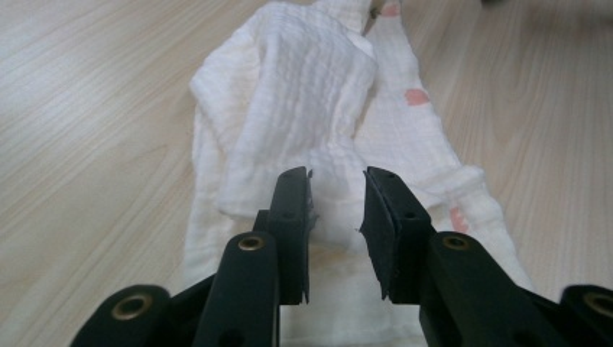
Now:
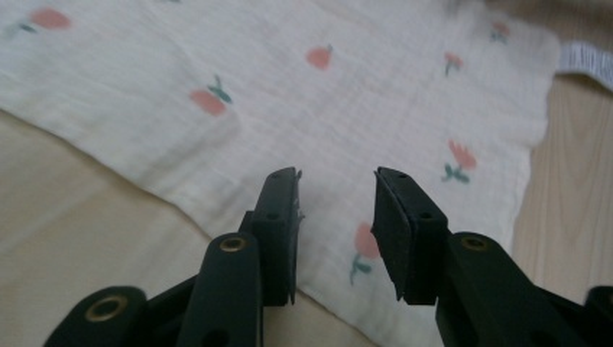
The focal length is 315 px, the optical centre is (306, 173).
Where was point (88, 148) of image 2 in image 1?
out of view
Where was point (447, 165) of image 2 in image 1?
hidden
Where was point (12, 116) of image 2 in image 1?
out of view
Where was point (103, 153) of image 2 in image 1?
out of view
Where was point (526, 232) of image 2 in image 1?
hidden
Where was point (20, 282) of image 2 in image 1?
out of view
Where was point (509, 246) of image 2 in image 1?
hidden
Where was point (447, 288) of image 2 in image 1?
on the gripper
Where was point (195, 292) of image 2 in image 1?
on the gripper
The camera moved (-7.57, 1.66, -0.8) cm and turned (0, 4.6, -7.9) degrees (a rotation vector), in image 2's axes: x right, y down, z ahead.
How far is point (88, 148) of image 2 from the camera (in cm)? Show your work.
In image 1: out of view, so can't triangulate
Estimated depth: about 13.4 cm
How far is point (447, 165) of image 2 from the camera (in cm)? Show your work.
In image 1: hidden, so can't triangulate
Estimated depth: about 17.0 cm
